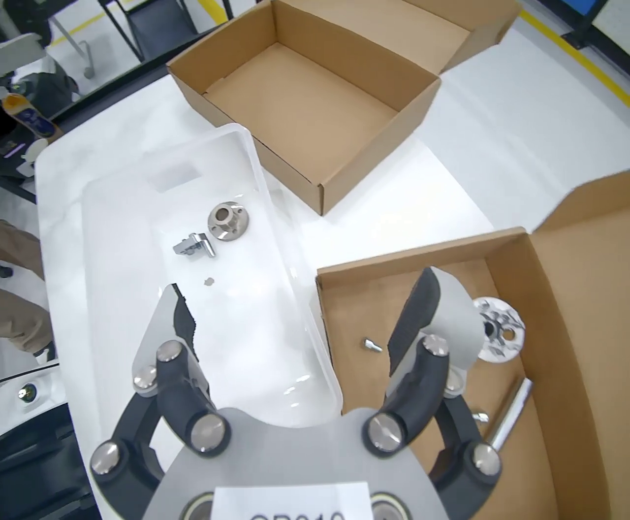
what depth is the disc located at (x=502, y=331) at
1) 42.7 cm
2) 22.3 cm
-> 2
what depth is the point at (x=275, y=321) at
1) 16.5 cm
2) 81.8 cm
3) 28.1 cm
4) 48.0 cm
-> 3
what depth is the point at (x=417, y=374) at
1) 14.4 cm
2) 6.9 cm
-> 2
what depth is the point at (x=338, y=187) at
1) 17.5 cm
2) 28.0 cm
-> 2
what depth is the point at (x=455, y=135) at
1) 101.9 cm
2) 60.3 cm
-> 1
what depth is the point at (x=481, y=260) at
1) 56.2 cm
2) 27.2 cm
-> 2
